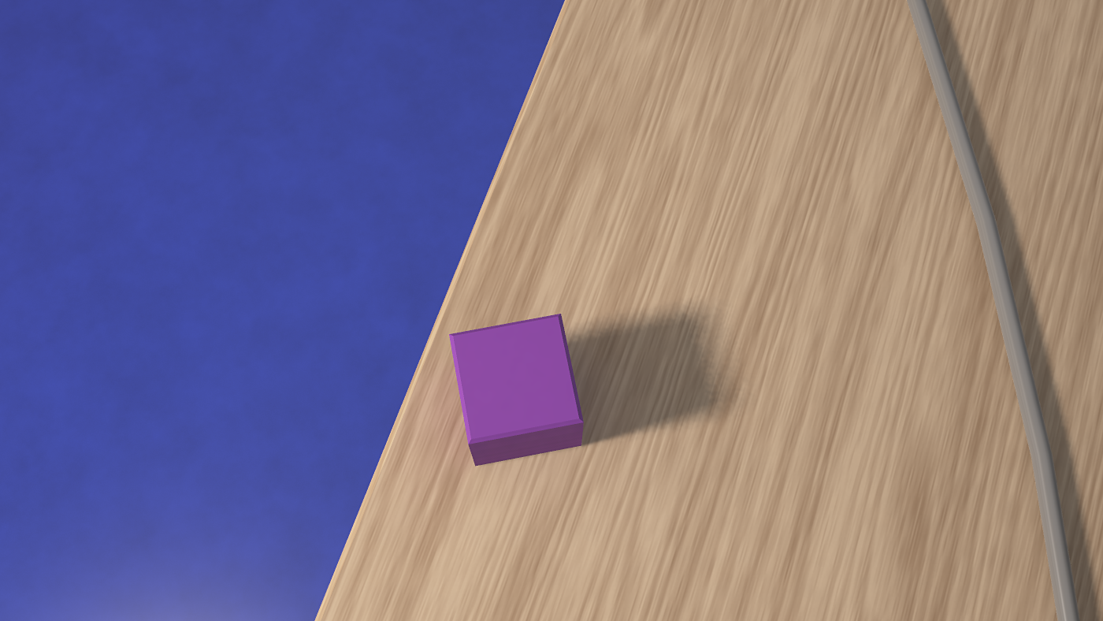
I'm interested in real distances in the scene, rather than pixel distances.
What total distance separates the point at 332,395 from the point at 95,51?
1.661ft

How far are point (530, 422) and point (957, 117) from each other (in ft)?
0.546

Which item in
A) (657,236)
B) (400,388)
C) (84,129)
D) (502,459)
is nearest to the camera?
(502,459)

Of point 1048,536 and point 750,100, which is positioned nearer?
point 1048,536

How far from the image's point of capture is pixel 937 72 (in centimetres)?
36.7

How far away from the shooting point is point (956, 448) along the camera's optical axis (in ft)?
1.097

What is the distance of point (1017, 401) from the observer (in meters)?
0.339

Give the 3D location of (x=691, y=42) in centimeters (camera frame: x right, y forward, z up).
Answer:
(4.5, 37.7, 8.5)

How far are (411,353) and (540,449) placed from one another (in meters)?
0.931

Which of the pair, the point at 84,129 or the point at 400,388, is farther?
the point at 84,129

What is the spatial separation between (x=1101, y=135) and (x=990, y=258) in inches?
2.35

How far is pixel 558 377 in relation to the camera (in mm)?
310

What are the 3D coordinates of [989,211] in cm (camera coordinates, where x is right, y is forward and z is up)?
(13.0, 35.2, 2.9)

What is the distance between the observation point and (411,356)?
1.246 metres

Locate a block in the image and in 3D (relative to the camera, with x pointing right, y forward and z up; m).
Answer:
[517,389], at (-0.009, 0.309, -0.021)

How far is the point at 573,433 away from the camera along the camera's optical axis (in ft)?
1.038

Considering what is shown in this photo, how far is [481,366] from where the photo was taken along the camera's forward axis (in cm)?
31.1

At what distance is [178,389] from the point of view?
4.053ft
